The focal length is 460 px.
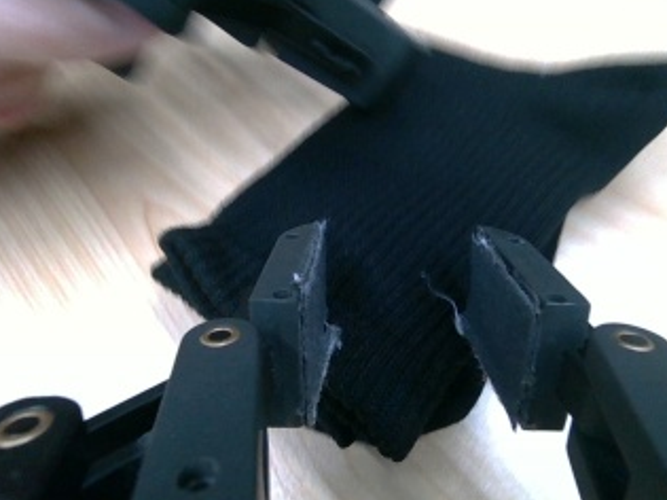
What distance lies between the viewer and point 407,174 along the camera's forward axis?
0.146 metres

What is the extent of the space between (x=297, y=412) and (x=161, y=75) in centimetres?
17.0

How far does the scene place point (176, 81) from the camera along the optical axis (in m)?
0.194

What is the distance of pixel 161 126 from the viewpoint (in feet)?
0.595

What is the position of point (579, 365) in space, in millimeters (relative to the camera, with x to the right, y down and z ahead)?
(37, 18, 67)

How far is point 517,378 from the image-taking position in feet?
0.248

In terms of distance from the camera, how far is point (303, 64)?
124 millimetres

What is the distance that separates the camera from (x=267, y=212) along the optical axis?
0.145 m

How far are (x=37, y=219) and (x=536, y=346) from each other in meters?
0.163

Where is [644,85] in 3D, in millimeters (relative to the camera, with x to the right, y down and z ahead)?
(102, -54, 144)

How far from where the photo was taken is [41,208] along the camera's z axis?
0.541 ft

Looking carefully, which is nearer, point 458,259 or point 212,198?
point 458,259

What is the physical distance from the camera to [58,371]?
0.134m

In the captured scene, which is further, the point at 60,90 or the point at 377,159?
the point at 60,90

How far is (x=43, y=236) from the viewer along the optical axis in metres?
0.159

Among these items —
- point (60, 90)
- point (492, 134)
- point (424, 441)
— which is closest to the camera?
point (424, 441)

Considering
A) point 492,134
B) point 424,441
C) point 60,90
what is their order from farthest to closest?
point 60,90 → point 492,134 → point 424,441

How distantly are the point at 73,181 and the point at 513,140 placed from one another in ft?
0.507

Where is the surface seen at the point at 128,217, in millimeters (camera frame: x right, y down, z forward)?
(-69, -11, 160)

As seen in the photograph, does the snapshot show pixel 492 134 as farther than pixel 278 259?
Yes

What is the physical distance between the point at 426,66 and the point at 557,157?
0.213 feet

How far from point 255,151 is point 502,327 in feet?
0.386
